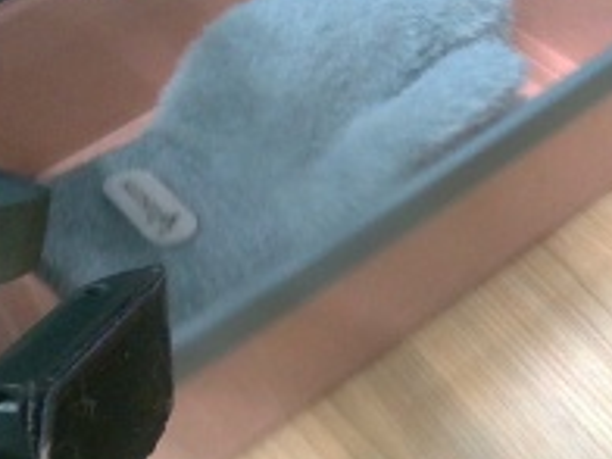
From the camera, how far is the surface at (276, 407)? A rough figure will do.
22cm
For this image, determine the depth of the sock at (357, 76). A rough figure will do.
24cm
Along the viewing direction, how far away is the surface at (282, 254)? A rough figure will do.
20cm
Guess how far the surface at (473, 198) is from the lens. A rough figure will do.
19cm
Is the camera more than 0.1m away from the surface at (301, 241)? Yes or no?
yes
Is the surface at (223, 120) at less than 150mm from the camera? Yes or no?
no
